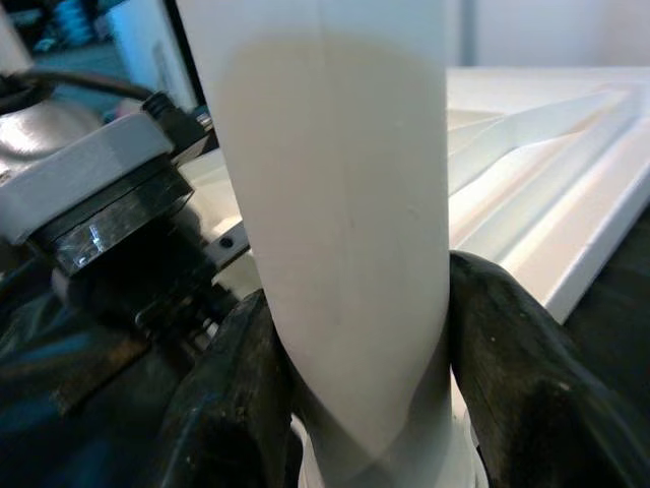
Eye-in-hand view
Query: What distance is the surface at (323, 282) from the camera at?
Result: The surface at (323, 282) sits about 6.4 centimeters away.
Query: How far is the leg at (335, 183) located from the surface at (92, 137)?
Result: I get 8.4 centimeters.
Query: The leg at (335, 183) — depth?
Result: I'd say 5.9 centimeters.
Query: Give me the range from the camera to the surface at (387, 458).
Result: Looks like 7.7 centimeters.
